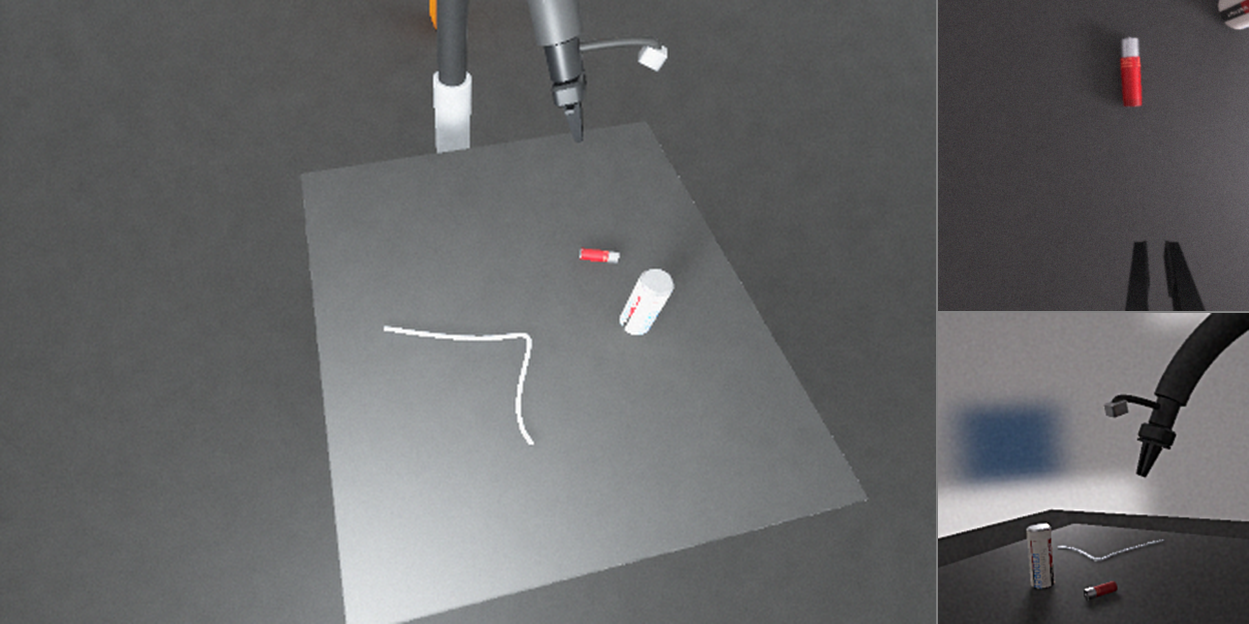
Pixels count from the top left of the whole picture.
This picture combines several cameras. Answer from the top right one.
The sideways correction needed to align the end effector with the battery is 7 millimeters to the left.
The battery appears at a camera distance of 323 millimeters.
